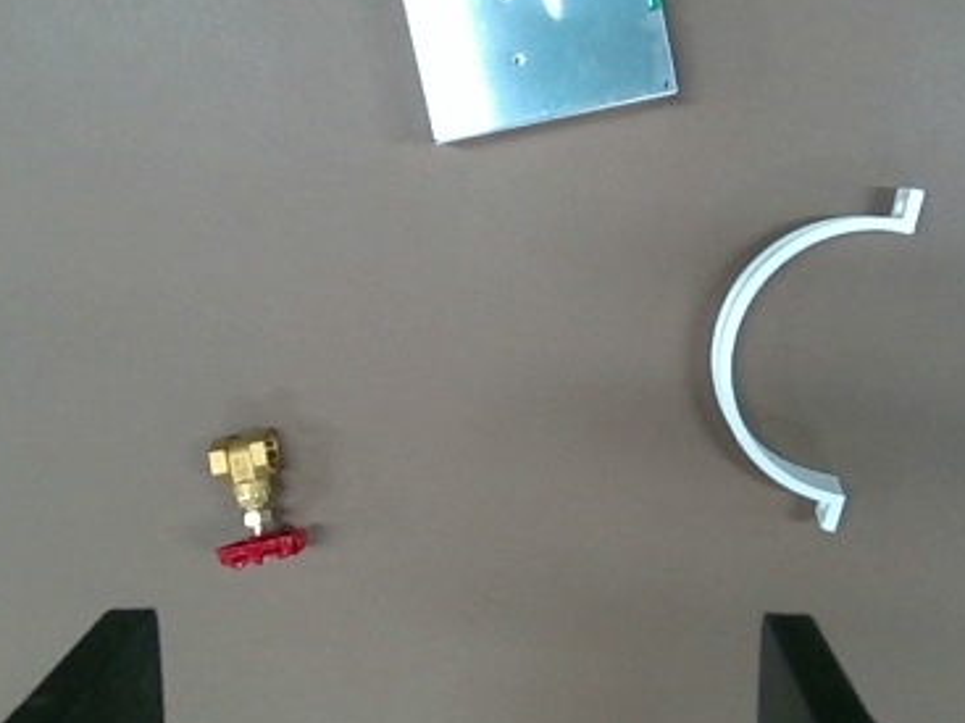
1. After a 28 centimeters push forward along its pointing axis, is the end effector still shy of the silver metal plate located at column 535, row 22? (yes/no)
yes
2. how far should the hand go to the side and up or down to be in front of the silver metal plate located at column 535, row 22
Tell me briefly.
It needs 1.5 centimeters to the right and 16.6 centimeters up.
